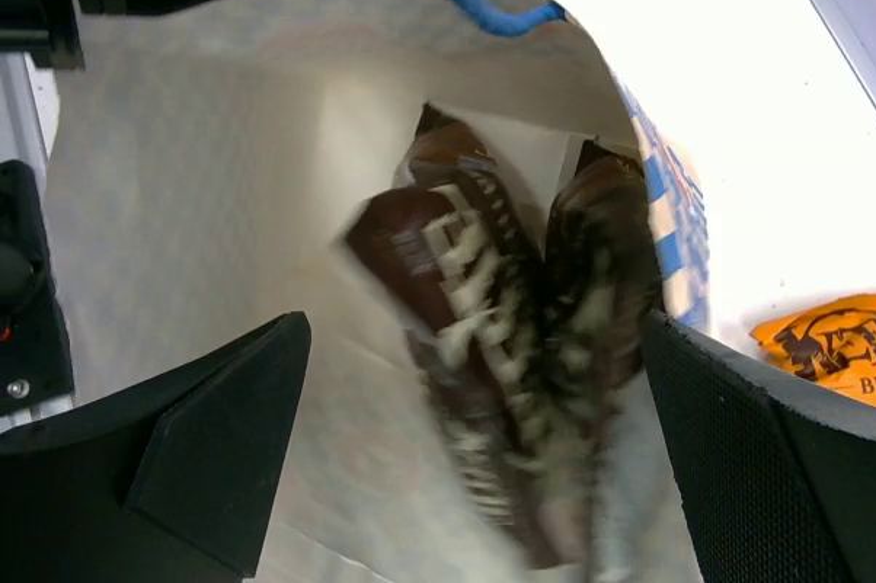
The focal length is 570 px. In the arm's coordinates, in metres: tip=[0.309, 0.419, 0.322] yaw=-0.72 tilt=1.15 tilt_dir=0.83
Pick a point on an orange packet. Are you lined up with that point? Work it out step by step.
Orange packet: at (862, 346)
Where the gripper would land if lowered vertically: (459, 371)
Offset right in the picture ≈ 0.284 m
Offset up in the picture ≈ 0.015 m
Picture right, in the arm's axes = (cos(yaw), sin(yaw)) = (cos(-0.72), sin(-0.72)) = (0.752, -0.659)
Picture up, in the arm's axes = (-sin(yaw), cos(yaw)) = (0.659, 0.752)
Move = offset right · picture right + offset up · picture up = 0.284 · (0.752, -0.659) + 0.015 · (0.659, 0.752) = (0.223, -0.176) m
Target = tip + move = (0.309, 0.419) + (0.223, -0.176) = (0.532, 0.243) m
Length of the move = √(0.223² + (-0.176)²) = 0.284 m
Lined up (within 0.02 m)? 0.284 ≥ 0.02, so no
